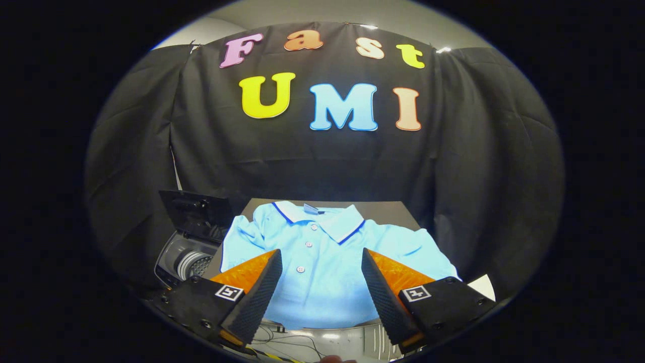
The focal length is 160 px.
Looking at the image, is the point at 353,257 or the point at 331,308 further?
the point at 353,257

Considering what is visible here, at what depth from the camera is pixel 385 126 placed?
810 mm

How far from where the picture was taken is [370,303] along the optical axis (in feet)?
0.481

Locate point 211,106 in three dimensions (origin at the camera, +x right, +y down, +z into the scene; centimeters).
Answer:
(-68.9, -56.2, 68.1)

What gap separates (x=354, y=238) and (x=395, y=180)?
0.786 meters

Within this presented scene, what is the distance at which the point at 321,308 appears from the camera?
0.464 ft

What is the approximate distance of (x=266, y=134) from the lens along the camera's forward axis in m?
0.844

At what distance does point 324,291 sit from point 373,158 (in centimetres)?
84.8

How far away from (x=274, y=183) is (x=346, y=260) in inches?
32.57

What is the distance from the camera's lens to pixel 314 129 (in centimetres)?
84.3

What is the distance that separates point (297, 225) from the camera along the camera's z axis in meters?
0.271

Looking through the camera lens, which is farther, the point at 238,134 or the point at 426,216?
the point at 426,216

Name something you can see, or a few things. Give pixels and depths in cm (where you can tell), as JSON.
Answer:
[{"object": "light blue polo shirt", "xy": [322, 262], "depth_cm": 21.6}, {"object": "small washing machine", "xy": [186, 259]}, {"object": "dark table", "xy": [388, 207]}]

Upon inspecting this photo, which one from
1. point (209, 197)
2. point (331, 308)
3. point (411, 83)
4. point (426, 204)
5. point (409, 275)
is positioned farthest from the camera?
point (426, 204)

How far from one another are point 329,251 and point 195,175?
3.400ft

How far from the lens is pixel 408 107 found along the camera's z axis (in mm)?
744

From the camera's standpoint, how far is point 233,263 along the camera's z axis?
0.644ft

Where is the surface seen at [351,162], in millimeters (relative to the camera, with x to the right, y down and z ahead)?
(141, -166, 915)
